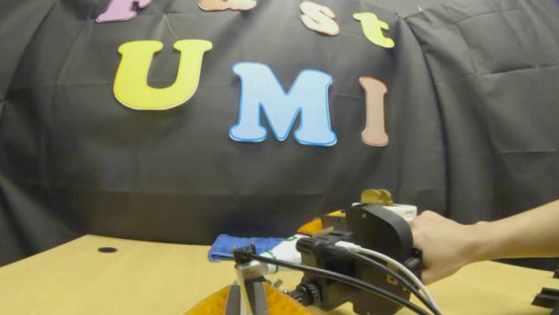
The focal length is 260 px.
(1) Which is the more distant of the surface at x=239, y=186 and the surface at x=342, y=135?
Solution: the surface at x=342, y=135
(2) Which is the more distant of the surface at x=85, y=295 and the surface at x=239, y=194?
Solution: the surface at x=239, y=194
(3) Which is the more distant of the surface at x=73, y=25 and the surface at x=351, y=28?
Solution: the surface at x=351, y=28
(4) Is the separation between the surface at x=307, y=221 and the camera under 38 centimetres?
Solution: no
